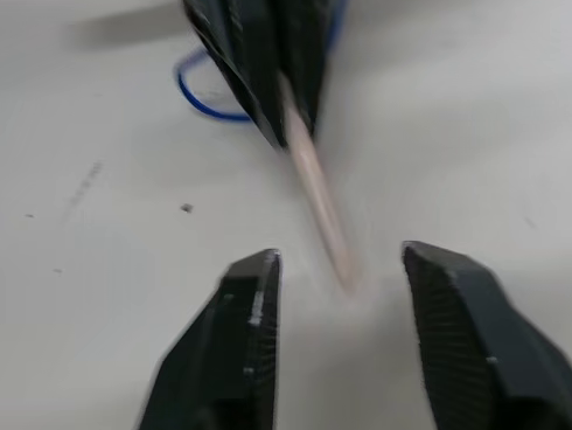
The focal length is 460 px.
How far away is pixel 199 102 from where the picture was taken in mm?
131

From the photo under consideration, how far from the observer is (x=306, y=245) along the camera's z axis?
4.36 inches

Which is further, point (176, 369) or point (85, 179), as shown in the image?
point (85, 179)

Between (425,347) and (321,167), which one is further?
(321,167)

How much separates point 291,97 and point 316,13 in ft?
0.064

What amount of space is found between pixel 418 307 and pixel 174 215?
68 millimetres

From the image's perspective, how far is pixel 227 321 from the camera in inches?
2.72

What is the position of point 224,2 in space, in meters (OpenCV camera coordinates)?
(-0.013, -0.045, 0.099)

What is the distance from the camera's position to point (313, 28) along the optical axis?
0.104 metres

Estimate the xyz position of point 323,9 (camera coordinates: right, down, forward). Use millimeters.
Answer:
(9, -47, 106)

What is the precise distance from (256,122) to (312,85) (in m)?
0.016

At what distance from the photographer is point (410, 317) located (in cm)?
9.5

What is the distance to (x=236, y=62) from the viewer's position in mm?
101

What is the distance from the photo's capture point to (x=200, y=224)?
0.119 meters

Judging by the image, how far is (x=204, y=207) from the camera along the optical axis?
121 millimetres

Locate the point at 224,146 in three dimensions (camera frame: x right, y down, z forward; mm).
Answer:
(-17, -19, 126)

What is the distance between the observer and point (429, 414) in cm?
7.1

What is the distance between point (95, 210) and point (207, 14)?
6.0cm

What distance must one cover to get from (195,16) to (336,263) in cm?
6.5
